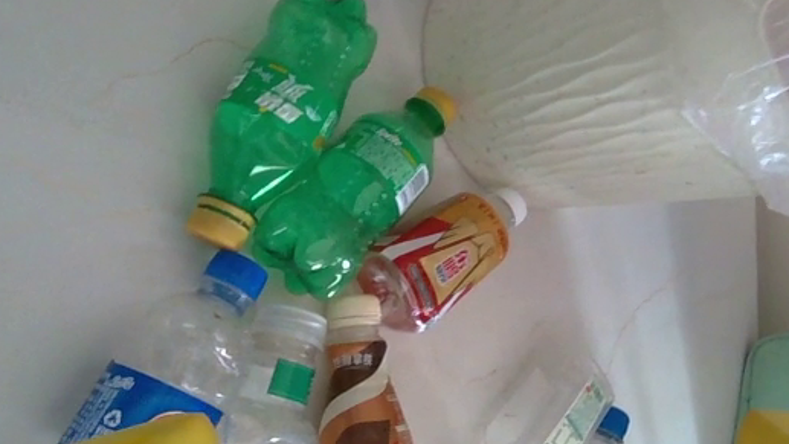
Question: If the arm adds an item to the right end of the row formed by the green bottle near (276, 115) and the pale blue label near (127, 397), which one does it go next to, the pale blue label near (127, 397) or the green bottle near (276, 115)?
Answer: The green bottle.

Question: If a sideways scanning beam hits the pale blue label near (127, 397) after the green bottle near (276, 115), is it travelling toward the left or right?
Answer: Left.

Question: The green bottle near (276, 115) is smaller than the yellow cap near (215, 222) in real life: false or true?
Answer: False.

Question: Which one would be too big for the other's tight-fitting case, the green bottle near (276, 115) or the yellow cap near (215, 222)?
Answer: The green bottle.

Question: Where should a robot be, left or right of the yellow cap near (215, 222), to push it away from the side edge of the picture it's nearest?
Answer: Left.

